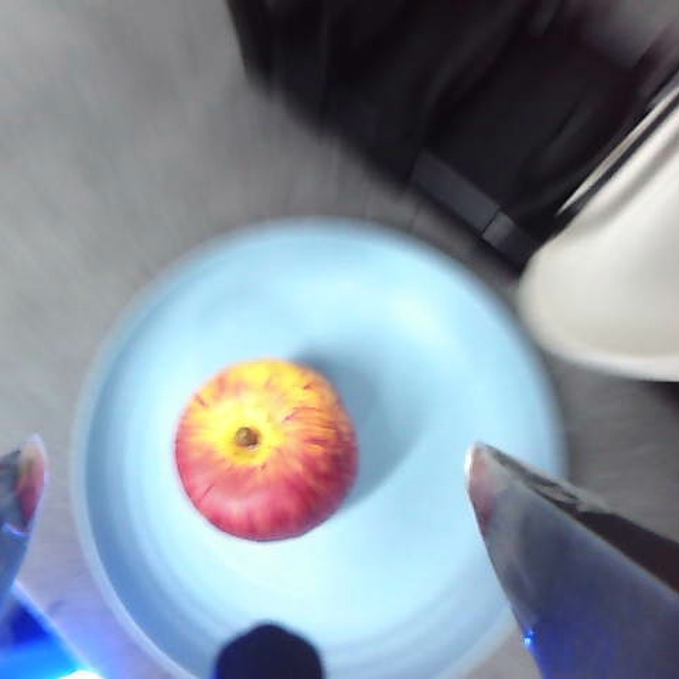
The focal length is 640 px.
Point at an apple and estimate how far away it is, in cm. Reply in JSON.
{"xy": [268, 450], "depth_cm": 22.2}
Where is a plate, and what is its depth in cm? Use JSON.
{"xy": [419, 368], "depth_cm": 28.2}
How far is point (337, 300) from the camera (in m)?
0.291
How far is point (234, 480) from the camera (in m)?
0.223
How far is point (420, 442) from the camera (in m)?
0.278
